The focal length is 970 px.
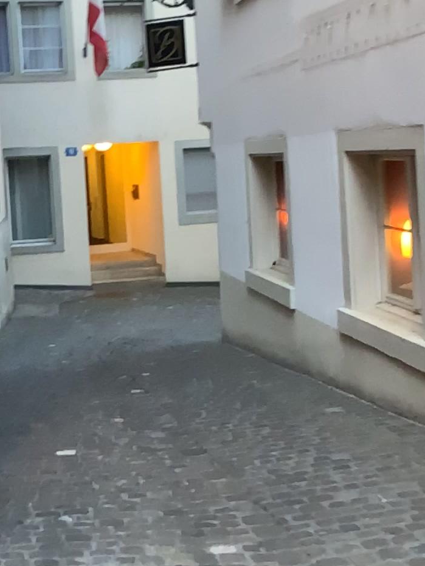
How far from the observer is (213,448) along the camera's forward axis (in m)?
5.08

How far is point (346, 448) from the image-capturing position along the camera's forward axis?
490 centimetres

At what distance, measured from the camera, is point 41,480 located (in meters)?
4.49

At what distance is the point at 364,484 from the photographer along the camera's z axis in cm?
425
